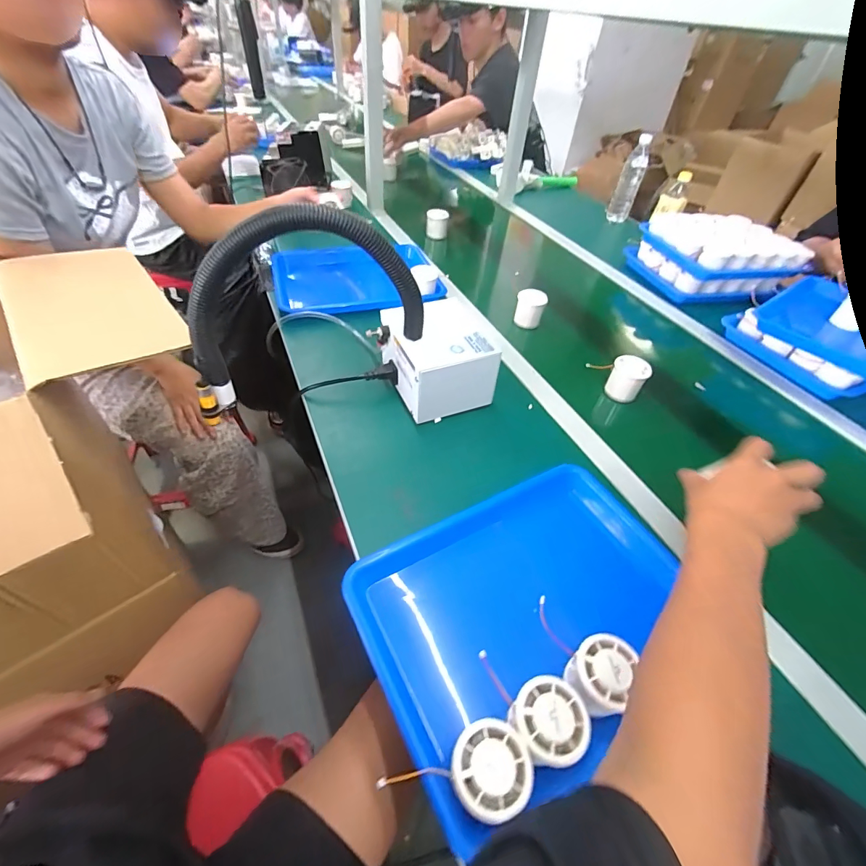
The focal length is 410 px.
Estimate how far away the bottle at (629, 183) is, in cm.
125.0
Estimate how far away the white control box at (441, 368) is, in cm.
63.6
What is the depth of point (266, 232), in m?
0.488
